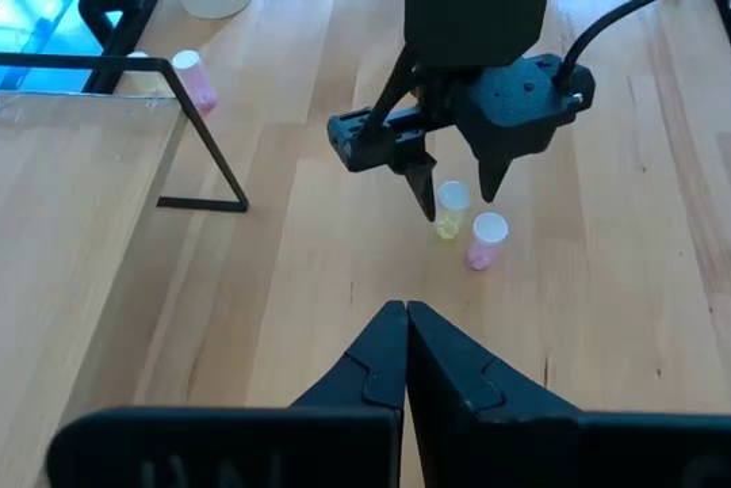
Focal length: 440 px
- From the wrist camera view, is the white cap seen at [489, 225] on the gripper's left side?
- no
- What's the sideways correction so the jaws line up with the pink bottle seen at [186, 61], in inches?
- Roughly 7.7in to the left.
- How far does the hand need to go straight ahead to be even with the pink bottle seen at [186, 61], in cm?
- Estimated 38.9cm.
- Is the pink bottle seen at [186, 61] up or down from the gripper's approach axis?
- Go up.
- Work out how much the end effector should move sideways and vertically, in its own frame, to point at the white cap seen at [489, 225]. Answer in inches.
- Move the gripper 3.4in to the right and 1.8in down.
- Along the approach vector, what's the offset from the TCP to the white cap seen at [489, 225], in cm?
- Still 23.0cm.
